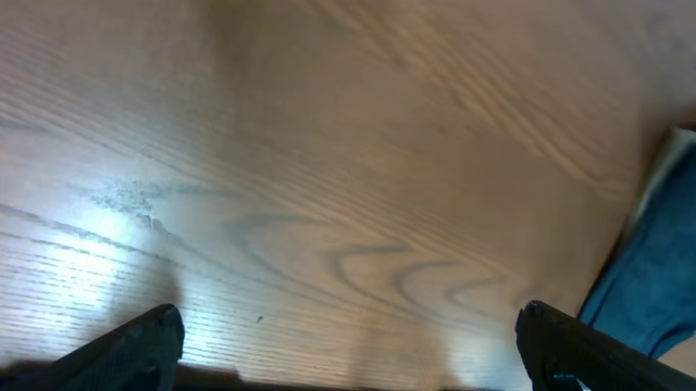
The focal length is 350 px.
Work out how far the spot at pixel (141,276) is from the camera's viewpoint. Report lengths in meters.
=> 0.317 meters
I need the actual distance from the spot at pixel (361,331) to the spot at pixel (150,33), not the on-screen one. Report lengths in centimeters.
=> 37.8 centimeters
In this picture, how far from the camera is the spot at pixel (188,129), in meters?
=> 0.305 meters
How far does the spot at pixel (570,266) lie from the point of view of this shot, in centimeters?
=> 58.9 centimeters
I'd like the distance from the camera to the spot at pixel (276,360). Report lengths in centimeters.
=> 39.6 centimeters
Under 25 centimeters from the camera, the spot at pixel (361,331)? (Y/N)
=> N
